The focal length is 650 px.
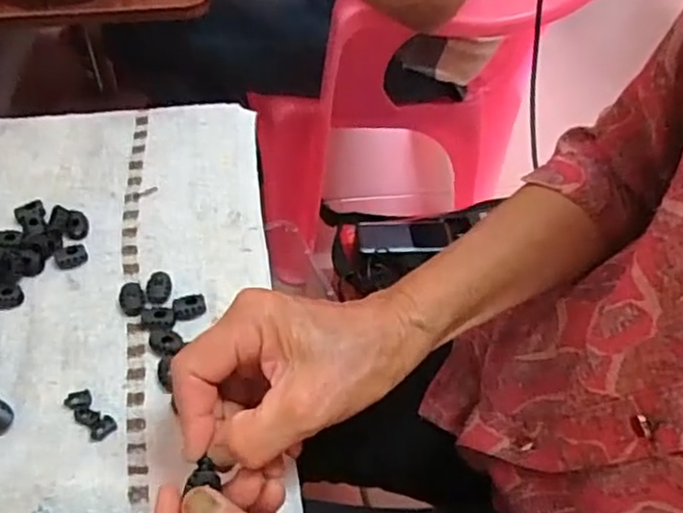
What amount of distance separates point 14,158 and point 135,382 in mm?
236

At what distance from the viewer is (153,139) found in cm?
53.4

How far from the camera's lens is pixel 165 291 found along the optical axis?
431mm

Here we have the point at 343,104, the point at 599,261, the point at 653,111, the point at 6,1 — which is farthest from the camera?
the point at 343,104

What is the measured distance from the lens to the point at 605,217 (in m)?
0.381

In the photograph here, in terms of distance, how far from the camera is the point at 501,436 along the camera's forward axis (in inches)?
15.08

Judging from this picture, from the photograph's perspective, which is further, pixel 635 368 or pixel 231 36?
pixel 231 36

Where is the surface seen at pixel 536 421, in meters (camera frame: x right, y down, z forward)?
(0.108, 0.093, 0.374)

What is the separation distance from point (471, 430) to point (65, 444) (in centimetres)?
24.1

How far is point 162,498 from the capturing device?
0.296m

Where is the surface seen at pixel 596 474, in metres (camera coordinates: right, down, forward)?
(0.121, 0.104, 0.321)

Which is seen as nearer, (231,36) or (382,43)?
(382,43)

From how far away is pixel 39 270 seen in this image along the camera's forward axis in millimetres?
436

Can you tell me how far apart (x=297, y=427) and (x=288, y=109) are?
655 mm

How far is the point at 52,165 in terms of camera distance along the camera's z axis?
503 millimetres

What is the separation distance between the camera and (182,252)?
459 millimetres

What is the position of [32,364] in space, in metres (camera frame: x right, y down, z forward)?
(-0.197, 0.069, 0.396)

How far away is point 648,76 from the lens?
0.347 metres

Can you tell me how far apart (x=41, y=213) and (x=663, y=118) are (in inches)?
16.05

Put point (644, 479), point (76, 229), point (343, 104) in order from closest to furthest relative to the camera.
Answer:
point (644, 479) → point (76, 229) → point (343, 104)

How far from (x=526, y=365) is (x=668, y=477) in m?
0.109

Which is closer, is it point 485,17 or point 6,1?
point 6,1

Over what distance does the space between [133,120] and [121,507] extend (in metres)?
0.326
